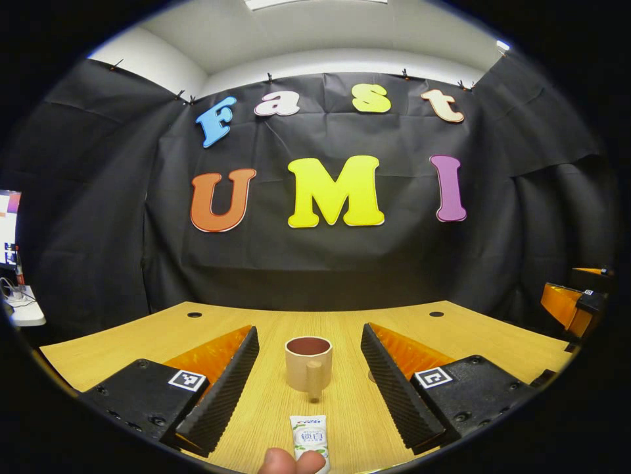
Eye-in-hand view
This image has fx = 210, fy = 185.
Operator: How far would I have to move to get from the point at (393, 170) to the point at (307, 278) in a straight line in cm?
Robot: 56.0 cm.
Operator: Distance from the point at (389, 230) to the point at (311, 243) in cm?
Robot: 28.3 cm.
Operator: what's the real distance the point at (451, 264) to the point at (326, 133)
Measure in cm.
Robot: 75.2 cm.
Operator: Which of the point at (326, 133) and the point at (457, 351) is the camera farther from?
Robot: The point at (326, 133).
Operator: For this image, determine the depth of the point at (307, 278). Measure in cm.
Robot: 71.1 cm.
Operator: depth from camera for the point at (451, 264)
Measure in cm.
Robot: 66.7 cm.
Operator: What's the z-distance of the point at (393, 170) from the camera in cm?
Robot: 73.7 cm.
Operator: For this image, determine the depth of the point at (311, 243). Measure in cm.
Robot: 72.0 cm.
